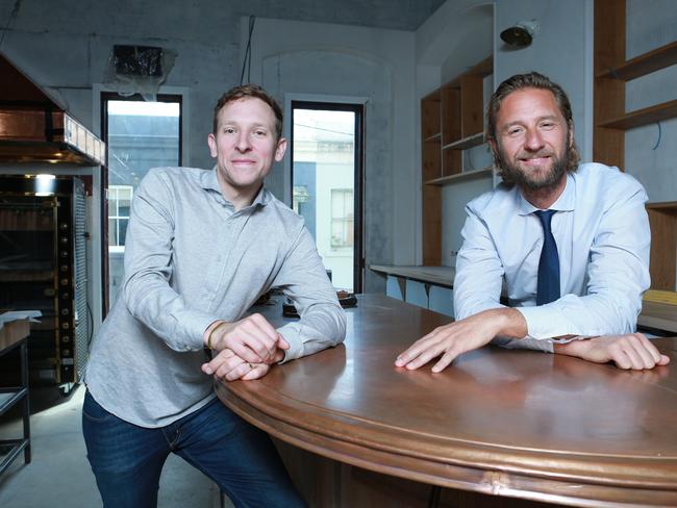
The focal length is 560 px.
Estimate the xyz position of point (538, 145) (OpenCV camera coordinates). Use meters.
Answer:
(0.58, -0.32, 1.62)

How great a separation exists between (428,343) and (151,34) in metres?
5.07

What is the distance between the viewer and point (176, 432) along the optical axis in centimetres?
140

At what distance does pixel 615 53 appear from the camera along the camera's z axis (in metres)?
3.21

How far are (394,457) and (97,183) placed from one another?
501cm

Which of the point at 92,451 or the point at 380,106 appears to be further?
the point at 380,106

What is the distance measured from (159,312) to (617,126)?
2970 millimetres

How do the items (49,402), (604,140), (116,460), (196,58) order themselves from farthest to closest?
(196,58), (49,402), (604,140), (116,460)

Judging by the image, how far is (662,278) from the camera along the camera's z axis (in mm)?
2980

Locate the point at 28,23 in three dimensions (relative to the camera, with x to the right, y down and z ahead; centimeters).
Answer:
(-279, -208, 501)

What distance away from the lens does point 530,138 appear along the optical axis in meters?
1.63

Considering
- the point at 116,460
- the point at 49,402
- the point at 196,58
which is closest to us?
the point at 116,460

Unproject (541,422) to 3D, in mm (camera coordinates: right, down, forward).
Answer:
(278, 231, 762)

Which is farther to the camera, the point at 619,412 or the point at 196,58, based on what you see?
the point at 196,58

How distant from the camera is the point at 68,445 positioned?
132 inches

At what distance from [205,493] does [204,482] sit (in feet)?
0.46

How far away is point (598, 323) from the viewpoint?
126 centimetres

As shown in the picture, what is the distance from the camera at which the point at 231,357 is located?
3.51 ft

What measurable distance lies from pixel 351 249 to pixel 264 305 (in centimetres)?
342

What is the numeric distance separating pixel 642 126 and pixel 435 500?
2.85m

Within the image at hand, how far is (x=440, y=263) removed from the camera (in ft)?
18.9

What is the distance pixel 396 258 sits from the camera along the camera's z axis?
5742mm

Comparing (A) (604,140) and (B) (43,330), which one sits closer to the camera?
(A) (604,140)
